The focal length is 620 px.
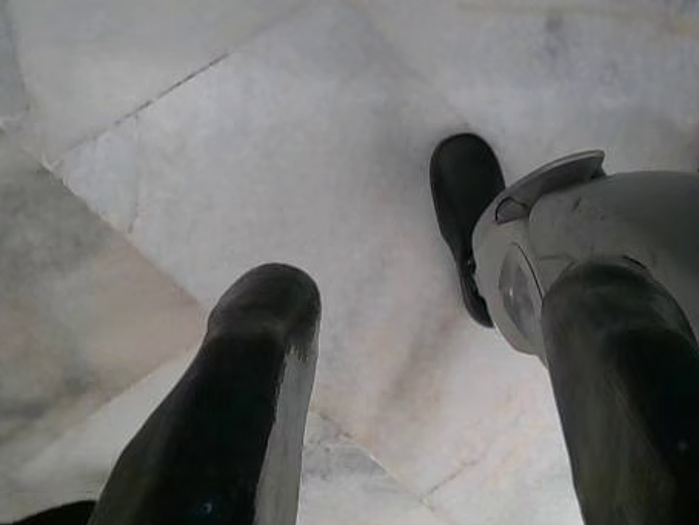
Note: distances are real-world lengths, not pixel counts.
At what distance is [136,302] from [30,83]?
23.1 centimetres

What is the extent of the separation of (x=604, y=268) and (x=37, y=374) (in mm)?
700

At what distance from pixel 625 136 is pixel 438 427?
35.4 centimetres

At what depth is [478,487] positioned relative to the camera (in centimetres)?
67.8

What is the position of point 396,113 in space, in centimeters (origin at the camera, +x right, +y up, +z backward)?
(4.6, 14.4, -59.8)

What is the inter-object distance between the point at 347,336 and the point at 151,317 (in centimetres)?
20.4

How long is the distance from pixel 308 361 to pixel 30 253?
631 millimetres

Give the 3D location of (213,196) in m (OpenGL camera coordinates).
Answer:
(-0.134, 0.066, -0.623)

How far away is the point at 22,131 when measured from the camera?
2.026ft

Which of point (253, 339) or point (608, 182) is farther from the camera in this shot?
point (608, 182)

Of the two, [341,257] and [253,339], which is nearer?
[253,339]

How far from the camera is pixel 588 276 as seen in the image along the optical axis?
0.305ft

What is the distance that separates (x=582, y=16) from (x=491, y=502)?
0.51m

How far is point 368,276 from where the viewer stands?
0.63 m

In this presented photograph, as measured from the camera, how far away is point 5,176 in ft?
2.06

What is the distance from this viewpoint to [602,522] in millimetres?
79

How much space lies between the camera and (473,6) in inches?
22.51

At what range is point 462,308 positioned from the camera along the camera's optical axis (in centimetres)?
63.5

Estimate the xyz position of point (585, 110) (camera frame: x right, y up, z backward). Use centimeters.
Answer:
(22.8, 14.7, -58.8)

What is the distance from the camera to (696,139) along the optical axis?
0.59 meters

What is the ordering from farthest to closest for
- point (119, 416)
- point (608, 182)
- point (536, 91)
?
point (119, 416) > point (536, 91) > point (608, 182)

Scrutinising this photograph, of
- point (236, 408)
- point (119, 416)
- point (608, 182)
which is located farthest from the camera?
point (119, 416)

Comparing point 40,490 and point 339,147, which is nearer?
point 339,147
